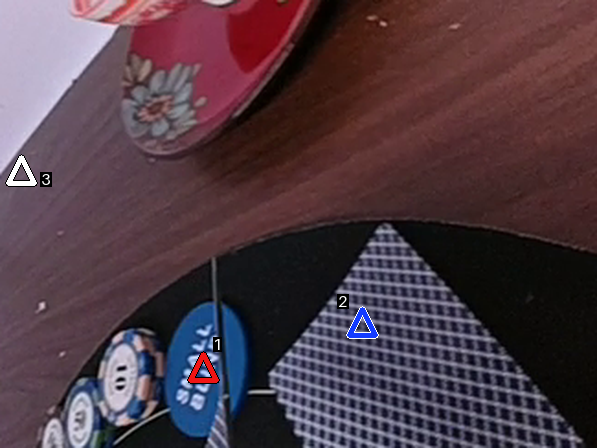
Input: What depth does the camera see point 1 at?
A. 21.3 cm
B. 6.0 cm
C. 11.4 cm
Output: A.
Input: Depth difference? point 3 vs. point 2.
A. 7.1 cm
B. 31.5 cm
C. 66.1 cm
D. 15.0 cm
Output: B.
